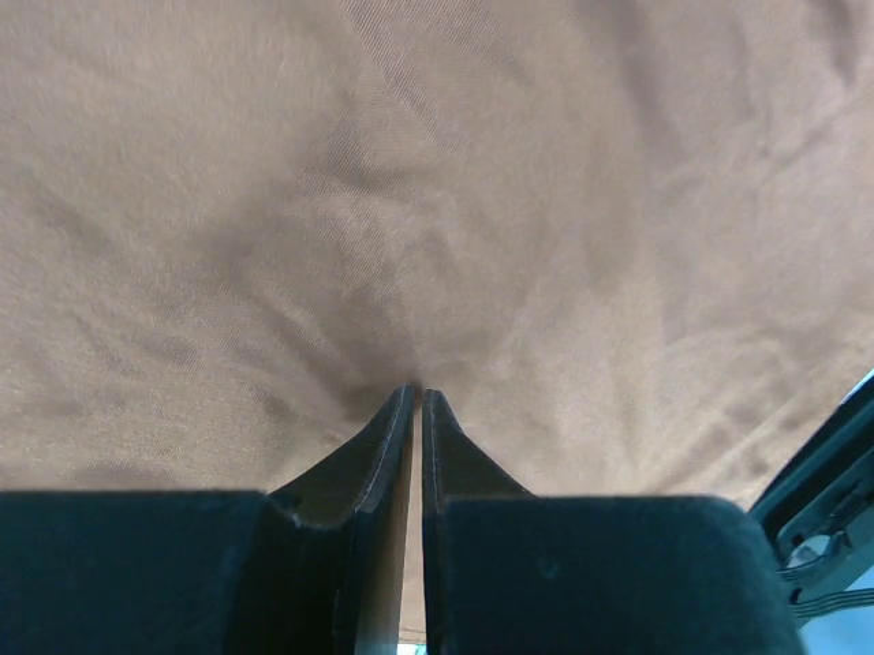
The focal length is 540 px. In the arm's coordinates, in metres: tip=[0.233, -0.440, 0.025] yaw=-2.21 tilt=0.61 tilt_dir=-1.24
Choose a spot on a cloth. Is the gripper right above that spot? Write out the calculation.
Cloth: at (437, 205)
Spot straight below the gripper: (408, 388)
Error right in the image ~ 0.008 m
Error up in the image ~ 0.052 m
Image right, in the arm's axes = (cos(yaw), sin(yaw)) = (cos(-2.21), sin(-2.21)) = (-0.597, -0.803)
Image up, in the arm's axes = (-sin(yaw), cos(yaw)) = (0.803, -0.597)
Move = error right * image right + error up * image up = 0.008 * (-0.597, -0.803) + 0.052 * (0.803, -0.597) = (0.037, -0.037) m
Goal = tip + move = (0.233, -0.440) + (0.037, -0.037) = (0.270, -0.477) m
Distance to move = sqrt(0.037**2 + (-0.037)**2) = 0.052 m
Lined up (within 0.02 m)? 0.052 >= 0.02, so no
